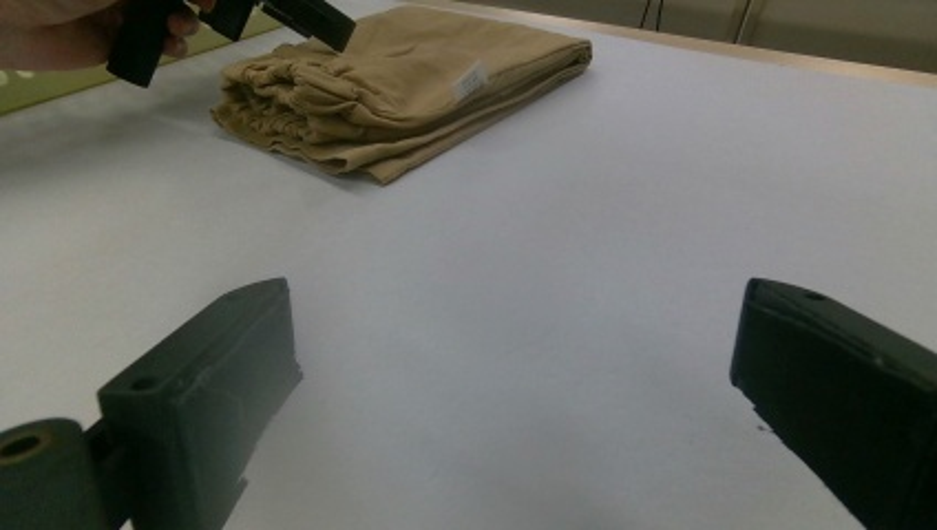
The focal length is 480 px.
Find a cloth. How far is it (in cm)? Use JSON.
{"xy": [409, 85], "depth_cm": 28.5}
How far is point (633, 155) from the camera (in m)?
0.263
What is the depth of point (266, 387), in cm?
7.5
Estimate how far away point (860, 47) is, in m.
1.185
